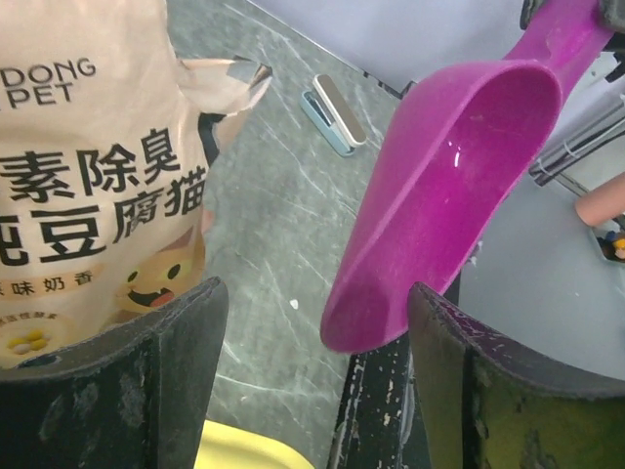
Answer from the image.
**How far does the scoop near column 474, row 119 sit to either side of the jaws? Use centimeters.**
Right: 5.9 centimeters.

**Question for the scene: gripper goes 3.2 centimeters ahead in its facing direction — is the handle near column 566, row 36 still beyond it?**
Yes.

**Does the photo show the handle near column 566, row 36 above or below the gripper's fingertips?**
Above.

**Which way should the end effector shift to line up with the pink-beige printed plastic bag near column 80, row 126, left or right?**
Left.

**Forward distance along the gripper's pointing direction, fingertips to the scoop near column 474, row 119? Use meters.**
0.056 meters.

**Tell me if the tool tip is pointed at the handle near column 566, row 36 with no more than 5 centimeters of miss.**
No.

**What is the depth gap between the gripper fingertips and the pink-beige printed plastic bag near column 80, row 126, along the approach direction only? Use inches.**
2.1 inches.

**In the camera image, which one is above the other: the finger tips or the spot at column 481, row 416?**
The finger tips.

